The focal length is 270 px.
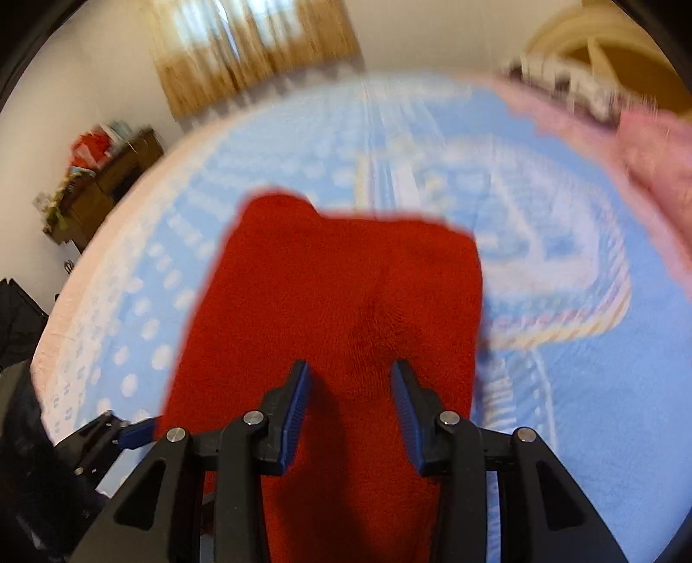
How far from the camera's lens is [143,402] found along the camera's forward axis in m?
0.180

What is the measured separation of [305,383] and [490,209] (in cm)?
23.9

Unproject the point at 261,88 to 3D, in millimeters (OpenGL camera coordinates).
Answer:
(-640, 1548, -1440)

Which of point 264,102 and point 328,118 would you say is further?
point 264,102

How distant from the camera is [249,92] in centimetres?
145.0

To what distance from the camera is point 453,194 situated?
25.4cm

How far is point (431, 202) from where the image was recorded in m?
0.253

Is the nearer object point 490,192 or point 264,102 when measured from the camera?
point 490,192

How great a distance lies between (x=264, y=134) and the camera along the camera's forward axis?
552 mm

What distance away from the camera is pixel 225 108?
1.531 metres

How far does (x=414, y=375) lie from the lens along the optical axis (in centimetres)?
10.1

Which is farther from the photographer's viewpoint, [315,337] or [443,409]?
[315,337]

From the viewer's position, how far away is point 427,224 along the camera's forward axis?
0.197 metres

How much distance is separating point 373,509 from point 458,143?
1.404ft

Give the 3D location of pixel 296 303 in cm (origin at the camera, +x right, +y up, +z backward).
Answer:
(-3.3, -0.3, -16.7)

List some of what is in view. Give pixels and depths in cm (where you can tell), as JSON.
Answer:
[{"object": "garment", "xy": [346, 295], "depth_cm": 16.3}, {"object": "wooden cabinet", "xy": [103, 177]}]

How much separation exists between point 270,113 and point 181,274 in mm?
755

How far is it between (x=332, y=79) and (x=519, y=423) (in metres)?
2.098
